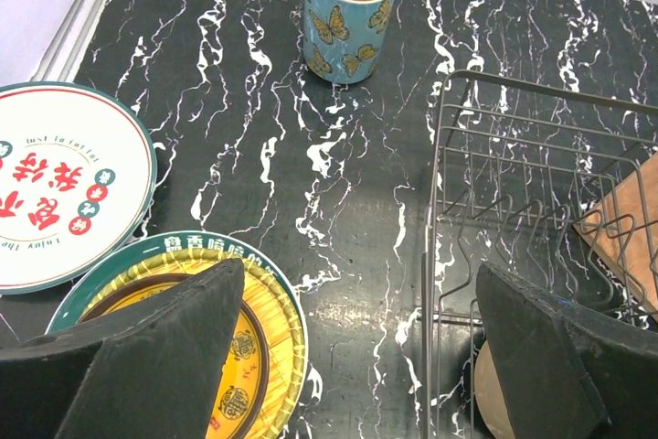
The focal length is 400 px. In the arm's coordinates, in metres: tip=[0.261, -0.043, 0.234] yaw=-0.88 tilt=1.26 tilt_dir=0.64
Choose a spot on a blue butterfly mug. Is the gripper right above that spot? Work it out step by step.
Blue butterfly mug: pixel (346, 23)
Going straight down, the gripper lands at: (320, 333)
Gap right in the image ≈ 0.005 m
Gap up in the image ≈ 0.266 m
Image right, in the arm's axes = (cos(yaw), sin(yaw)) = (cos(-0.88), sin(-0.88)) = (0.637, -0.771)
Image up, in the arm's axes = (-sin(yaw), cos(yaw)) = (0.771, 0.637)
Move = gap right × image right + gap up × image up = 0.005 × (0.637, -0.771) + 0.266 × (0.771, 0.637) = (0.208, 0.166) m
Goal = tip + move = (0.261, -0.043) + (0.208, 0.166) = (0.469, 0.123) m
Distance to move = √(0.208² + 0.166²) = 0.266 m
Lined up (within 0.02 m)? 0.266 ≥ 0.02, so no
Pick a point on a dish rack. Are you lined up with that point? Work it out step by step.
Dish rack: pixel (526, 169)
Going straight down, the gripper lands at: (320, 333)
Gap right in the image ≈ 0.225 m
Gap up in the image ≈ 0.185 m
Image right, in the arm's axes = (cos(yaw), sin(yaw)) = (cos(-0.88), sin(-0.88)) = (0.637, -0.771)
Image up, in the arm's axes = (-sin(yaw), cos(yaw)) = (0.771, 0.637)
Move = gap right × image right + gap up × image up = 0.225 × (0.637, -0.771) + 0.185 × (0.771, 0.637) = (0.286, -0.056) m
Goal = tip + move = (0.261, -0.043) + (0.286, -0.056) = (0.547, -0.099) m
Distance to move = √(0.286² + (-0.056)²) = 0.291 m
Lined up (within 0.02 m)? 0.291 ≥ 0.02, so no
